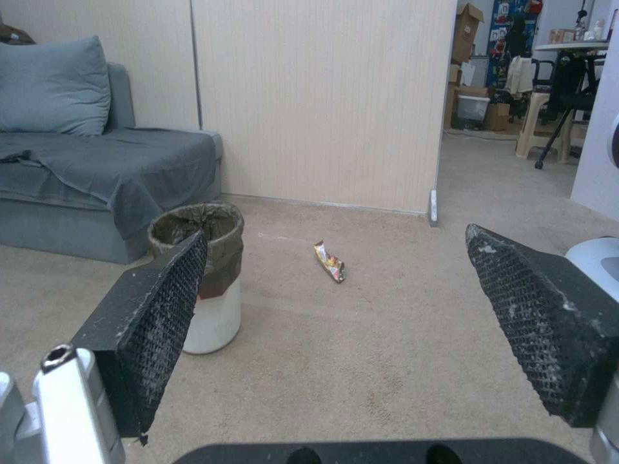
Operator: What's the depth to the spot at pixel (x=316, y=275) in inches?
Robot: 46.9 in.
Operator: depth of the spot at pixel (x=325, y=122)
Use inches.
Robot: 66.1 in.
Operator: How far away from the viewer does the spot at pixel (x=253, y=298) sit in inches?
Robot: 42.2 in.
Operator: what is distance between the spot at pixel (x=167, y=183) and the spot at pixel (x=316, y=275)
Use inches.
Robot: 27.8 in.
Operator: What's the distance to the spot at pixel (x=550, y=223) from the camera position in inches?
Robot: 64.9 in.
Operator: How far apart are the spot at pixel (x=253, y=298) and the spot at pixel (x=282, y=348) in real space, point to point in inches?
Robot: 9.0 in.
Operator: Tell me how far into the scene the spot at pixel (x=167, y=183) sits, measured from the camera. Use inches.
Robot: 52.7 in.
Operator: In this image, which is closer: the spot at pixel (x=374, y=276) or the spot at pixel (x=282, y=348)?
Robot: The spot at pixel (x=282, y=348).
